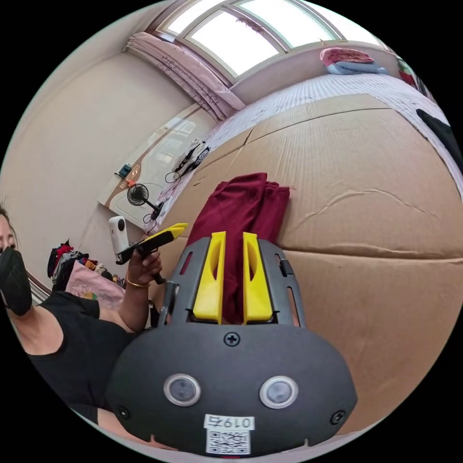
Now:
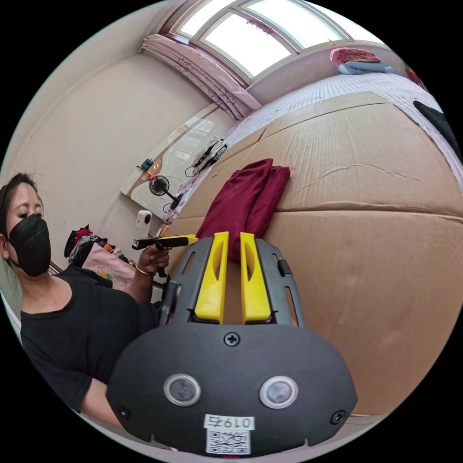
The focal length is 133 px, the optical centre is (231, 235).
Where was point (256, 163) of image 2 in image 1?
[246, 177]
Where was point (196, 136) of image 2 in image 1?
[177, 138]
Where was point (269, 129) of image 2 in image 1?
[256, 131]
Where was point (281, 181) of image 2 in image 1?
[281, 207]
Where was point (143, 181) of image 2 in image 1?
[122, 189]
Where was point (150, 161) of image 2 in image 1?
[128, 167]
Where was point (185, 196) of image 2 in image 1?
[166, 205]
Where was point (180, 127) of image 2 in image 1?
[160, 129]
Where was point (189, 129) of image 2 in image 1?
[170, 131]
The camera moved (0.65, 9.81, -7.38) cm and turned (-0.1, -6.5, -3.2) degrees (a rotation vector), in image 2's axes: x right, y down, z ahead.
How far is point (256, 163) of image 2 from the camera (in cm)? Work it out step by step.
In image 1: (246, 177)
Lens distortion: too large to triangulate
Depth by eye ≈ 48.1 cm
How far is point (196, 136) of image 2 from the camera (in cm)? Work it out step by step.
In image 1: (177, 138)
Lens distortion: too large to triangulate
Depth by eye ≈ 216.7 cm
